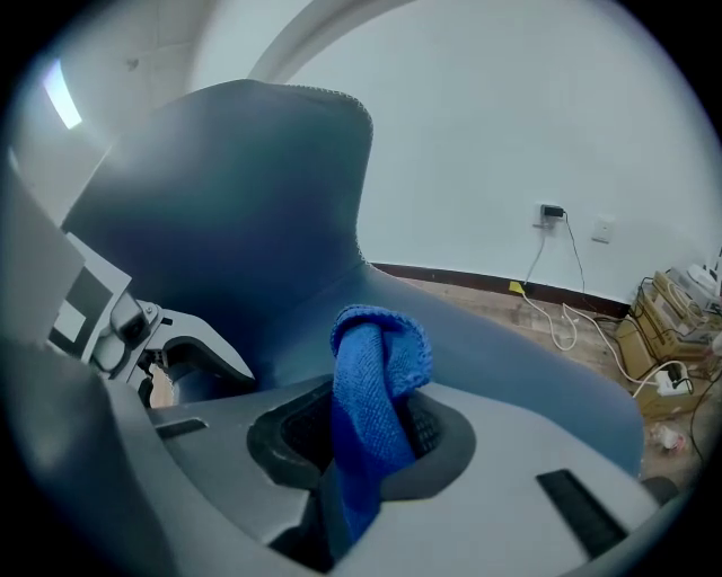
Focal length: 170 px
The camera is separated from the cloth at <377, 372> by 7.2 centimeters.
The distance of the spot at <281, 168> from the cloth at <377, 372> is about 21.9 centimeters.
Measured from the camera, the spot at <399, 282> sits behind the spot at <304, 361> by 6.8 centimeters.
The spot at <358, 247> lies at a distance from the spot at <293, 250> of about 11.0 centimeters.
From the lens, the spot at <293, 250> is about 21.4 centimeters away.
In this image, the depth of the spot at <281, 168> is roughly 16.0 centimeters.
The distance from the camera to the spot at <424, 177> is 62.1 centimeters.
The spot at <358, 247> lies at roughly 28.3 centimeters from the camera.
